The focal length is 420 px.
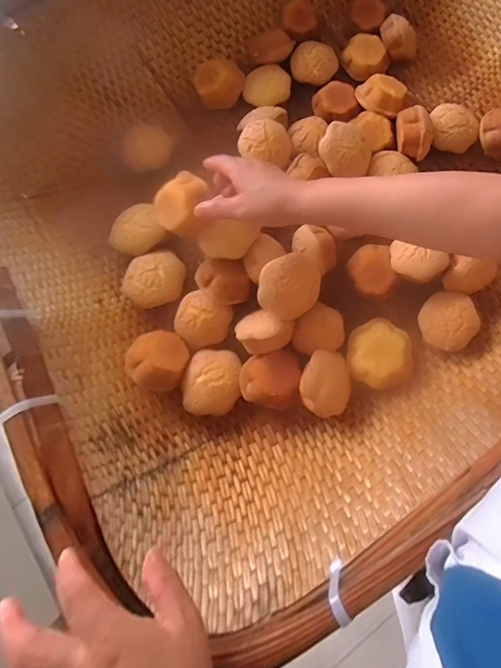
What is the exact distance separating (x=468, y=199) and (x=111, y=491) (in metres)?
0.44

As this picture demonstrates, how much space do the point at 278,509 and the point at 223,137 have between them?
47.9 cm

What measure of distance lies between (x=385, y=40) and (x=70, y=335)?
55.4cm

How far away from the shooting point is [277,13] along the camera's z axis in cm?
54.8

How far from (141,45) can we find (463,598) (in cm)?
69.5

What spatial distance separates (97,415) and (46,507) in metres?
0.12

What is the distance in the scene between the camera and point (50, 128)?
0.59 m

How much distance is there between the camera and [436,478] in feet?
1.40

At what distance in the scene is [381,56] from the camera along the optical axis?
50.5cm

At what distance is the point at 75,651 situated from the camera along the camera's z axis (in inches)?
14.33

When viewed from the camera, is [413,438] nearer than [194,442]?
Yes

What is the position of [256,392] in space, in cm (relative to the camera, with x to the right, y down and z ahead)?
(1.5, 5.6, 53.9)

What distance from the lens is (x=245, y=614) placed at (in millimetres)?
452

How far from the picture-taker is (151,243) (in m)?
0.57

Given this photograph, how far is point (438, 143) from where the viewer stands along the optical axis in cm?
49.5

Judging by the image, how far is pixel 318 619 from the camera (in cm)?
37.8

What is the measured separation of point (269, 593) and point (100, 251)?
1.435 ft

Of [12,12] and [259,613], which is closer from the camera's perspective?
[259,613]

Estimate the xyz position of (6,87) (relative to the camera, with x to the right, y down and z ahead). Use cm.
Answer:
(-29.9, -31.2, 53.9)

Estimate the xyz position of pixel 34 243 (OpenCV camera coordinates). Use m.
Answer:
(-0.255, -0.124, 0.577)
